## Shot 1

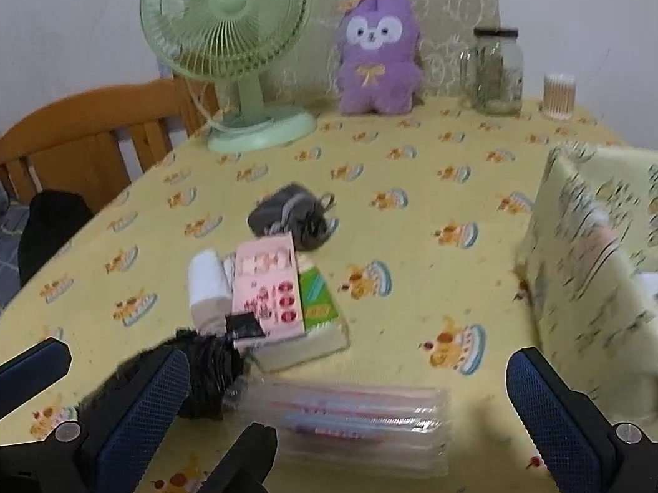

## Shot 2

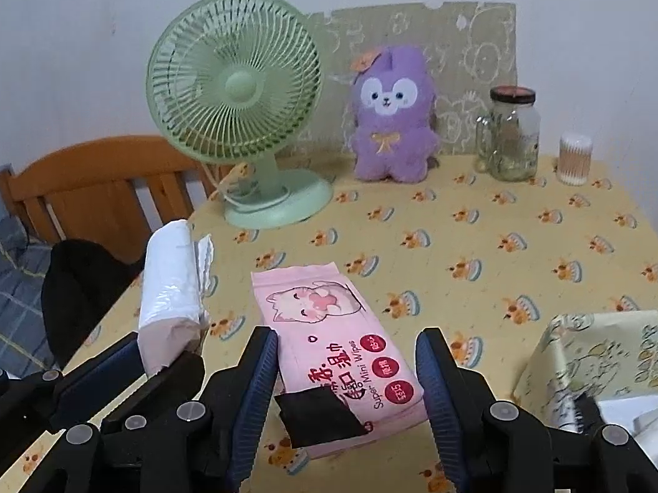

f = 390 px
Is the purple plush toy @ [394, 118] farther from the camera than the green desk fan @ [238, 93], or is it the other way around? the purple plush toy
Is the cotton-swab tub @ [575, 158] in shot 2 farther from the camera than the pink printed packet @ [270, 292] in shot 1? yes
